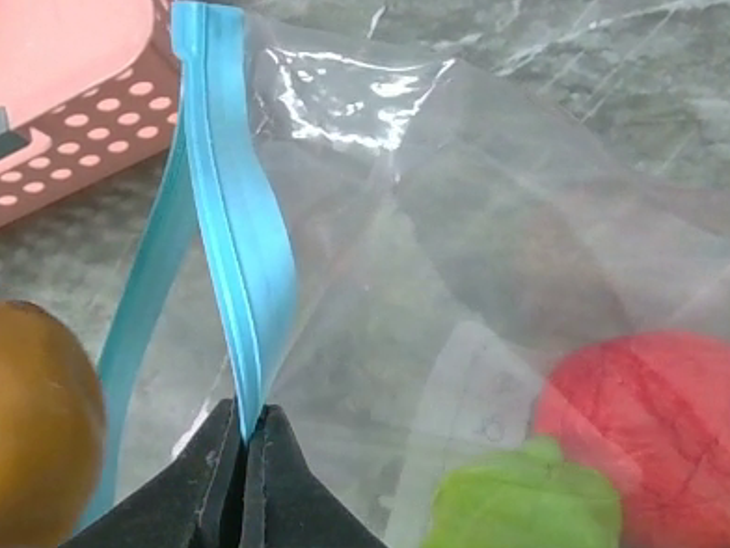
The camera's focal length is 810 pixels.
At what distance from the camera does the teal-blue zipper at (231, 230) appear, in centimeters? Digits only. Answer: 14.2
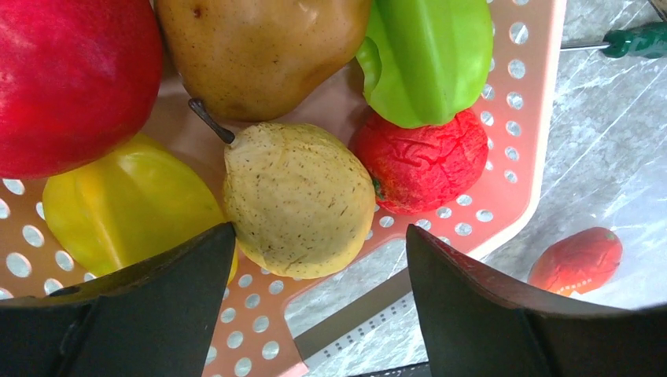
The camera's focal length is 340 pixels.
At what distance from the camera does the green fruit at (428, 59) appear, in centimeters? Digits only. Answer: 12.1
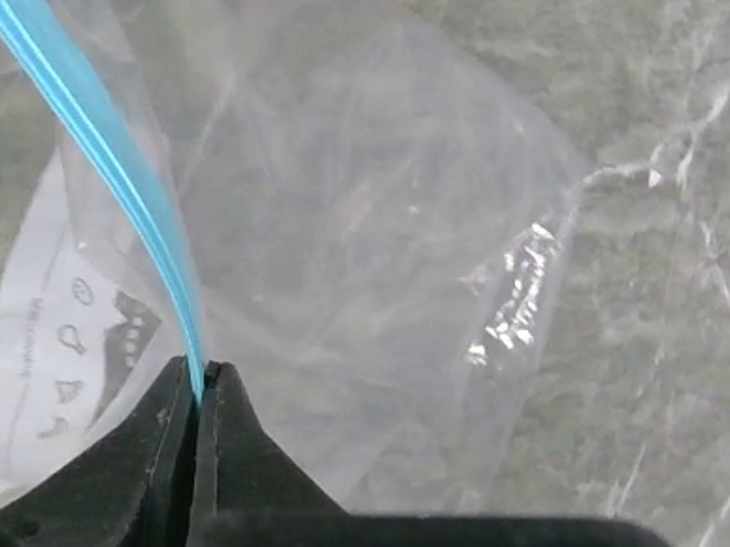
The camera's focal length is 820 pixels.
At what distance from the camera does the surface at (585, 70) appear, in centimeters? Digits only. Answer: 40.9
